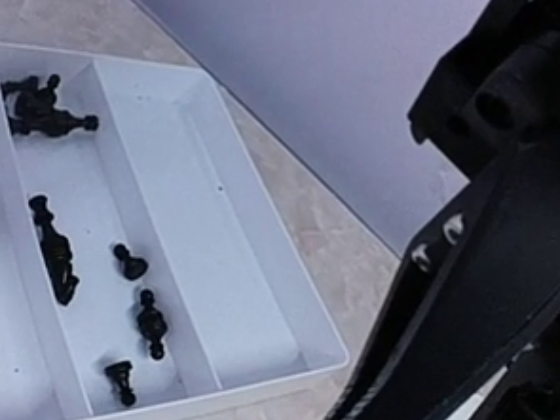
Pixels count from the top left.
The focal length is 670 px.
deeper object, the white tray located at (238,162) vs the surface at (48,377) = white tray located at (238,162)
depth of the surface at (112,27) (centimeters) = 57.2
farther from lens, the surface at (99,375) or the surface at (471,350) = surface at (99,375)
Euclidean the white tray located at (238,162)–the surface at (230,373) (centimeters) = 16.8
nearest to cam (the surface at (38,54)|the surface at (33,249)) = surface at (33,249)
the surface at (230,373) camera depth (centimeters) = 41.3
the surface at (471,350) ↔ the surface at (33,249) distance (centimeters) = 30.6
